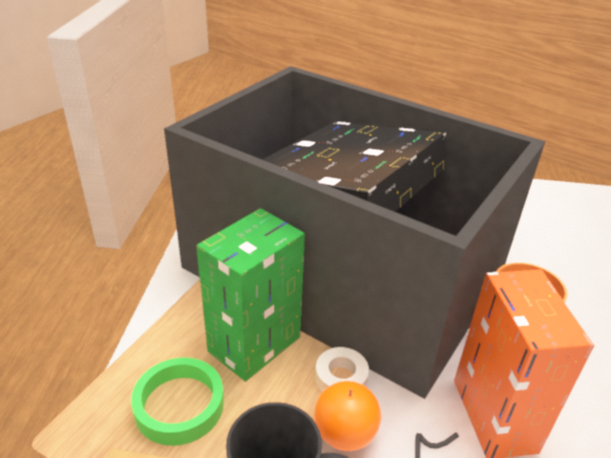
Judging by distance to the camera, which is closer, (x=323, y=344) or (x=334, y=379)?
(x=334, y=379)

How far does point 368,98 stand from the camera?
0.787 metres

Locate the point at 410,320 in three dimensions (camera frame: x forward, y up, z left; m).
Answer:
(0.596, -0.096, -0.111)

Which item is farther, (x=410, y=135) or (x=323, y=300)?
(x=410, y=135)

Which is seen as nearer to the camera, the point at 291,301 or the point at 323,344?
the point at 291,301

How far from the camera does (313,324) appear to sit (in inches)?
27.45

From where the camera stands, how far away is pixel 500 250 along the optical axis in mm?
712

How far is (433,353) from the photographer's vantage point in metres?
0.601

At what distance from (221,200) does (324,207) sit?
0.152 meters

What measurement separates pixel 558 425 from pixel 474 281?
181 millimetres

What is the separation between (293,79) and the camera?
84.5 centimetres

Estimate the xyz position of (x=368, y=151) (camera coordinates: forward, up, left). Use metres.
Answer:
(0.698, 0.096, -0.077)

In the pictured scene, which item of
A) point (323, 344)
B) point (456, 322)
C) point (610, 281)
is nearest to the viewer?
point (456, 322)

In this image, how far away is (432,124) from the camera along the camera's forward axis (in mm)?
748

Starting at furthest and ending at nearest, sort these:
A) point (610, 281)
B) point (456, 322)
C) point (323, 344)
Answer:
1. point (610, 281)
2. point (323, 344)
3. point (456, 322)

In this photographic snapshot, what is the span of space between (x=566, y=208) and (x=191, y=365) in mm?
687

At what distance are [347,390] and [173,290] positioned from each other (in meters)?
0.309

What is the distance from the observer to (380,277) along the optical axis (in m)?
0.591

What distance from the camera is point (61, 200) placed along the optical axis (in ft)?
8.395

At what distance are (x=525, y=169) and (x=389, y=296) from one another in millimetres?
214

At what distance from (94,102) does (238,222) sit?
1.544 m

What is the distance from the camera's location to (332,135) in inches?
30.15

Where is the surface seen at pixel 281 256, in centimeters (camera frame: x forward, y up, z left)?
(59.4, -2.8, 2.5)
